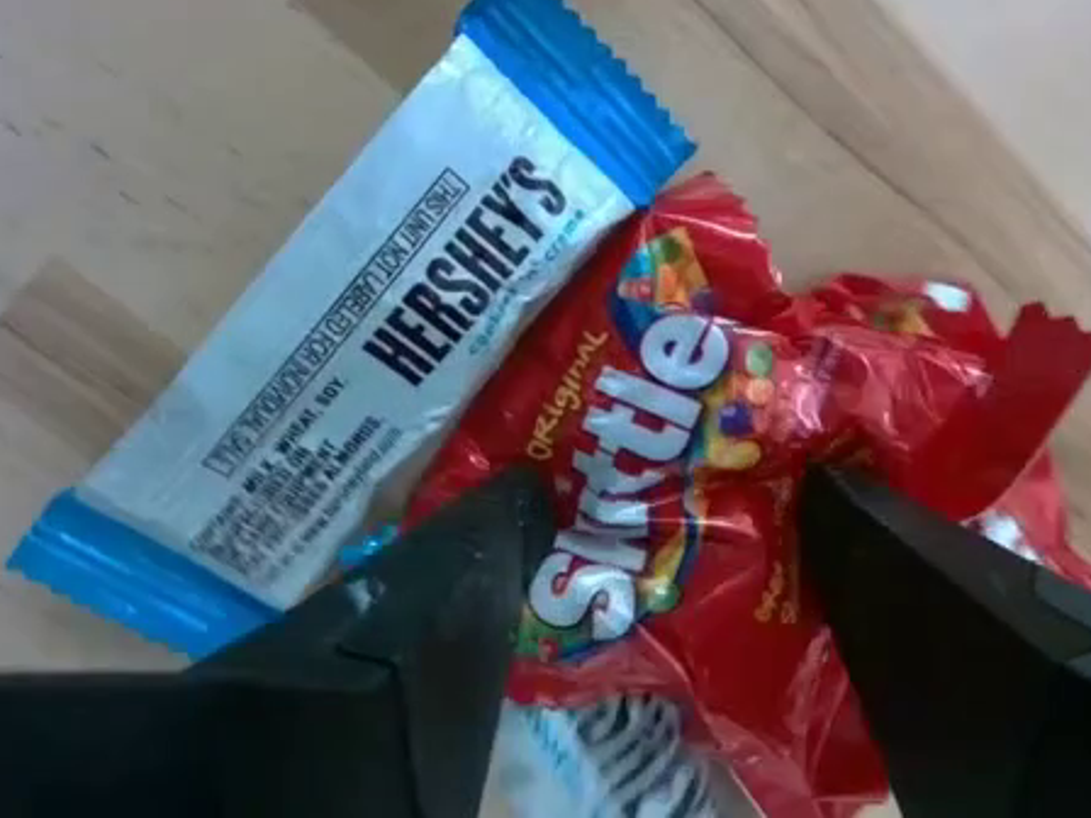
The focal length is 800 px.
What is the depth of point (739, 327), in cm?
10.0
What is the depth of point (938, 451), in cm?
10.3
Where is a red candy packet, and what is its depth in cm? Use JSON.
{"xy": [683, 383], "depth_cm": 10.0}
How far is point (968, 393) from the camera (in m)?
0.105
